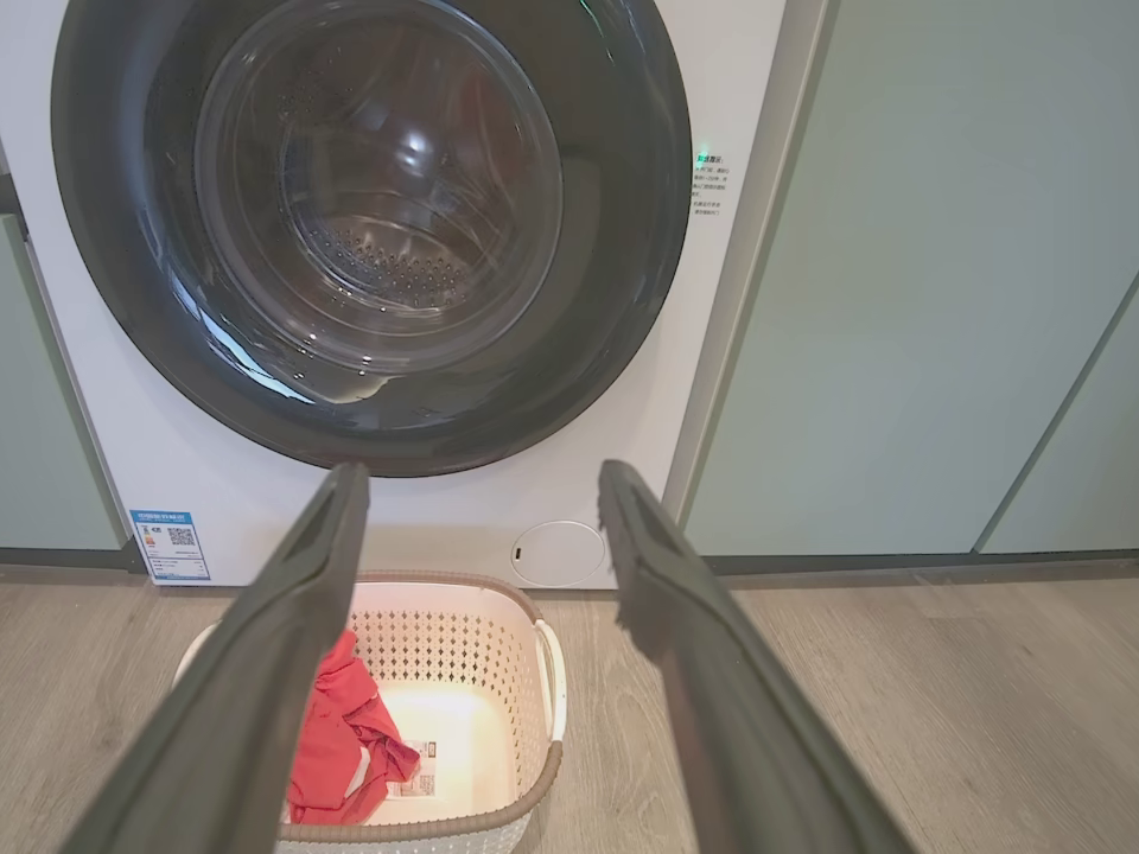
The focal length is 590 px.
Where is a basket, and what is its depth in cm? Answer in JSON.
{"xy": [459, 650], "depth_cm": 61.2}
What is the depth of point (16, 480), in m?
0.618
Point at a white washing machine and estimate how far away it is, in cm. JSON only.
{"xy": [380, 199], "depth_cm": 49.6}
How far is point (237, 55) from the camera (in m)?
0.433
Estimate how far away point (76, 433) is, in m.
0.588
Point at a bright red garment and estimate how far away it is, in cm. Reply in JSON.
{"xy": [369, 727], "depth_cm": 54.6}
